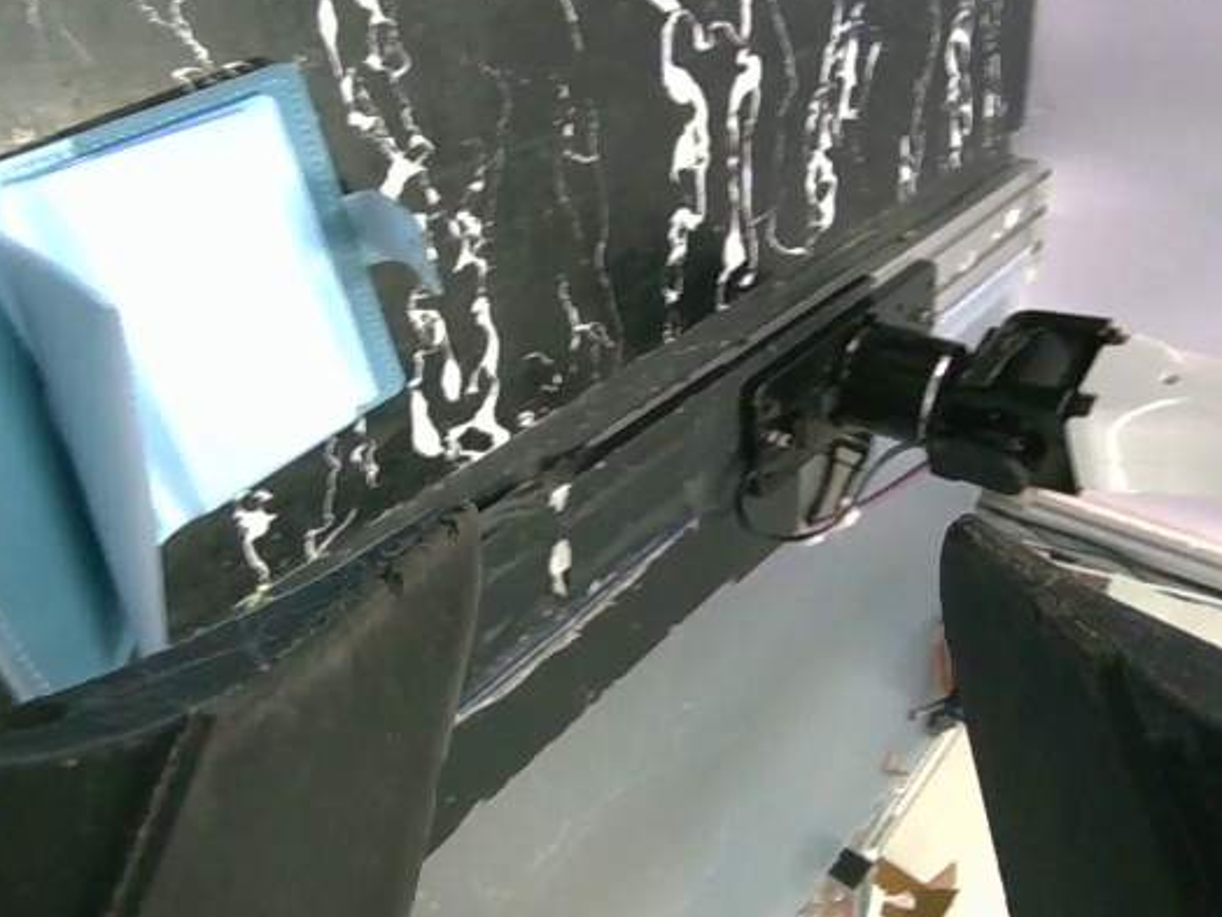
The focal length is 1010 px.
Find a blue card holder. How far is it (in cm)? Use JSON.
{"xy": [110, 344], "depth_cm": 18.9}
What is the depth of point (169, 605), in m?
0.280
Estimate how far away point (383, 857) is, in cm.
11.0
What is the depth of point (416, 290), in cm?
32.1
